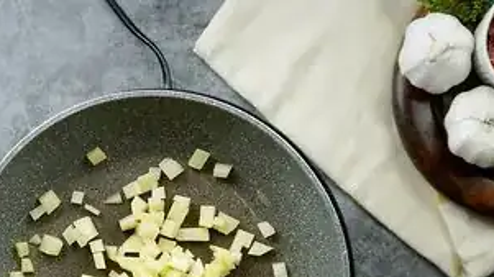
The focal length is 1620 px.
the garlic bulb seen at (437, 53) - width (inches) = 2
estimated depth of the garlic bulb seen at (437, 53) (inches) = 44
